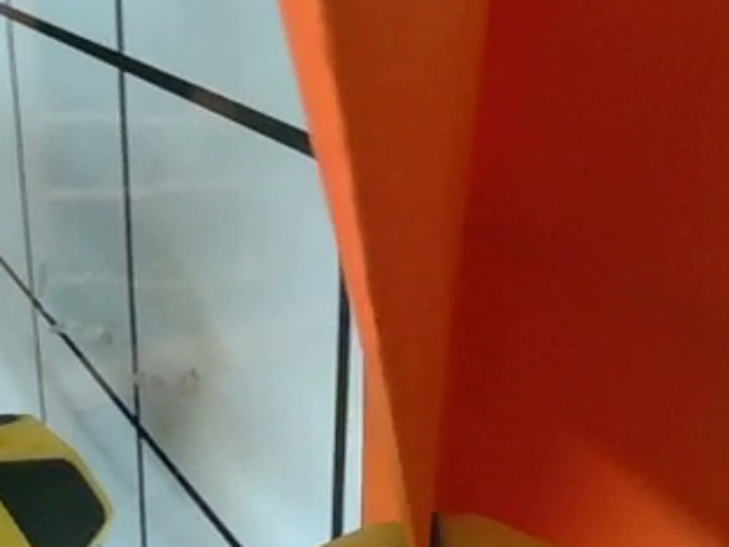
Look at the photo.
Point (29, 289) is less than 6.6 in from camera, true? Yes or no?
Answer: no
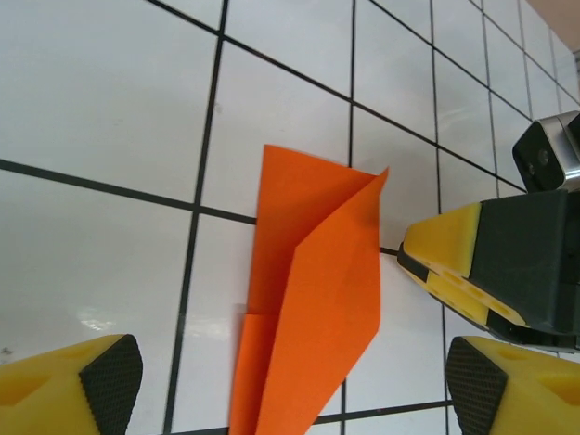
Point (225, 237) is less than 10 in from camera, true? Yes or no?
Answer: yes
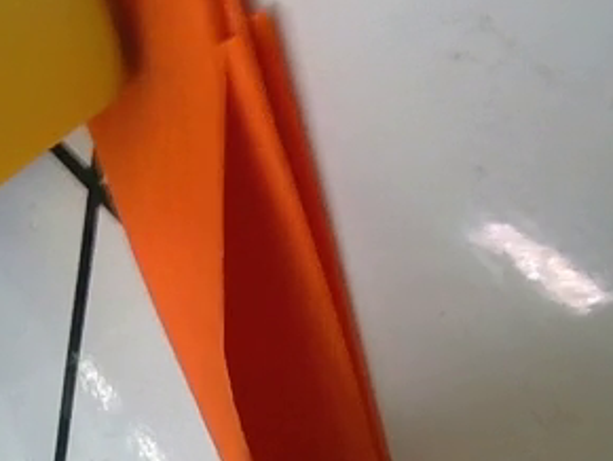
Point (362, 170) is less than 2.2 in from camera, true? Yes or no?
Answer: no
